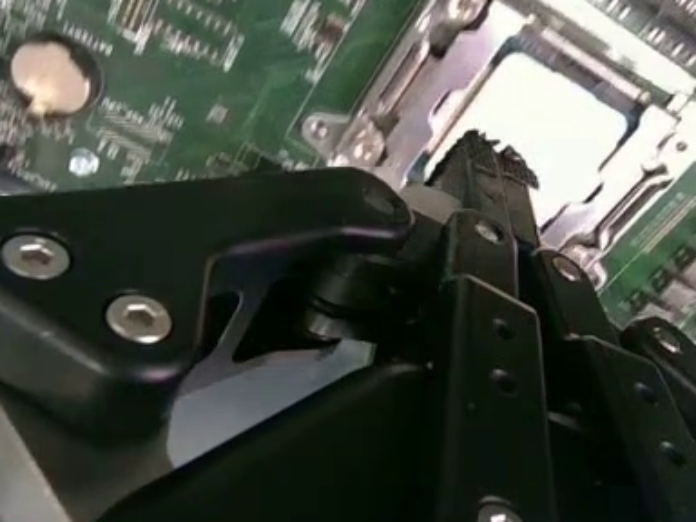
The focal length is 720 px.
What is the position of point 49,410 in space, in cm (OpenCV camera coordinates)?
(-2.8, 1.4, 7.2)

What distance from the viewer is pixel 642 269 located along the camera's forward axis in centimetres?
21.1

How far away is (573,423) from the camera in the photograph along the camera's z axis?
9.1 cm

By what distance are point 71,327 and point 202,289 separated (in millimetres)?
15

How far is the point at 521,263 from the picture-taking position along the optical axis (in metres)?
0.126

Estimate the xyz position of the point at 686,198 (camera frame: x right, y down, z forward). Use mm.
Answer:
(96, -18, 194)

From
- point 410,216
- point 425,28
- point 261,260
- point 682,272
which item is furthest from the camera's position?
point 682,272

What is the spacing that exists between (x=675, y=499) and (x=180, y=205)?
0.214ft

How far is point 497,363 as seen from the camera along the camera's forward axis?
0.084m

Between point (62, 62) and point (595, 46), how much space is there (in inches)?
5.29

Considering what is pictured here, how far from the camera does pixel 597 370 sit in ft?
0.304

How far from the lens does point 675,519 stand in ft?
0.231

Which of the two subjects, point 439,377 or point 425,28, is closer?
point 439,377

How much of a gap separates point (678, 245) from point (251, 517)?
17.8 cm

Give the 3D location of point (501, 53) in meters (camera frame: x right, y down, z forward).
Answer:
(0.037, -0.051, 0.170)

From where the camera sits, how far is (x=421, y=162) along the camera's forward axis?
7.50 inches

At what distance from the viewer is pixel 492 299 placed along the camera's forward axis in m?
0.095

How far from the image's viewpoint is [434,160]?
19.0cm

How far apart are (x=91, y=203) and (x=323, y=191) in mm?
33

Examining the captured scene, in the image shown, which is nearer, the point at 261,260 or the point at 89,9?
the point at 261,260

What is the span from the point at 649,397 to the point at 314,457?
47mm

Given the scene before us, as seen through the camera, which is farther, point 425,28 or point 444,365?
point 425,28

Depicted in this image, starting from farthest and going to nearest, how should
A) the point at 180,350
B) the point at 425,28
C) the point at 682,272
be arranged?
the point at 682,272 → the point at 425,28 → the point at 180,350
